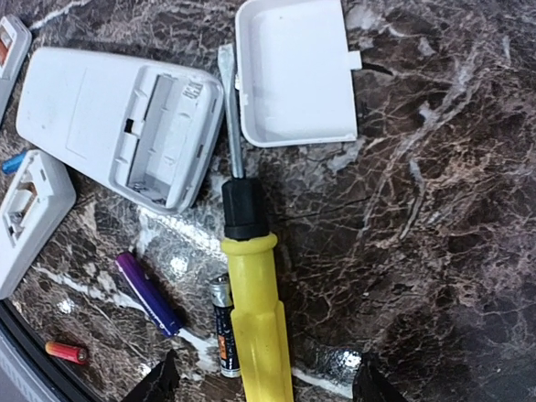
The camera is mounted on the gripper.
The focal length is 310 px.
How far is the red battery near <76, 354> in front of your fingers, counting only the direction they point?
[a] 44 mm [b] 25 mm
a
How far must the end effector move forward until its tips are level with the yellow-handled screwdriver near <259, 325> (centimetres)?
1.3 cm
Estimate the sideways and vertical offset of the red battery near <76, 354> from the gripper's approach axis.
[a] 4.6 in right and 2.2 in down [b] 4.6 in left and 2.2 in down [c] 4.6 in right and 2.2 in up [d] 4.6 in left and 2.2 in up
b
